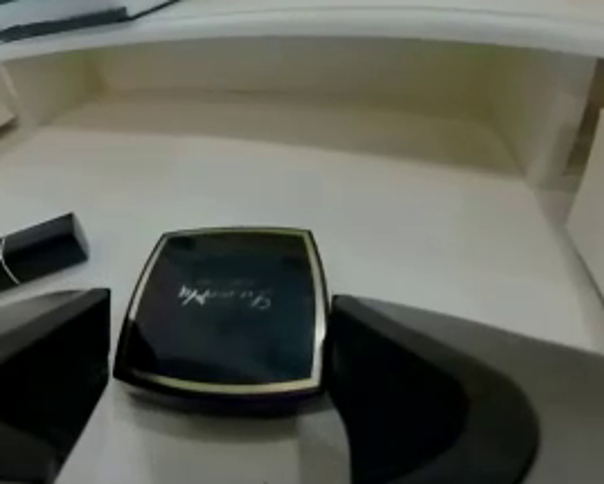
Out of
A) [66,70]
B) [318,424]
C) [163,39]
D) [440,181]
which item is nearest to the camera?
[318,424]

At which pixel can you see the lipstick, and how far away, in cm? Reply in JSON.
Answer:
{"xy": [7, 257], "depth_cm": 12.1}

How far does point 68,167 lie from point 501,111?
0.996 ft

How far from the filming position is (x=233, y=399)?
97 millimetres

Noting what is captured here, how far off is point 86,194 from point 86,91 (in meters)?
0.19

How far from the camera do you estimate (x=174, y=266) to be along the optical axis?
129mm

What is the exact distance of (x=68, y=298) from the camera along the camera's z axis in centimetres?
8.0

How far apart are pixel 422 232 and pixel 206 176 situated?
4.76 inches

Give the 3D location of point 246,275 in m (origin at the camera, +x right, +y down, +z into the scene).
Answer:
(-0.019, 0.012, 0.121)

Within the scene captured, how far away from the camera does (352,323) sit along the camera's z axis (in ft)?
0.28

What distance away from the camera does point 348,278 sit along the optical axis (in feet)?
0.48

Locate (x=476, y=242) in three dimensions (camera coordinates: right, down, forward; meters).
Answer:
(0.078, 0.003, 0.155)

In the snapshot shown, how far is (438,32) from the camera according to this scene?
0.359 feet

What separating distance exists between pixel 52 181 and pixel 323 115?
20.0cm

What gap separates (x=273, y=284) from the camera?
0.390ft

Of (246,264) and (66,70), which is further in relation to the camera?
(66,70)

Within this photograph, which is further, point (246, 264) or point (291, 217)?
point (291, 217)

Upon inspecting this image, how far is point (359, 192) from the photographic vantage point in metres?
0.18
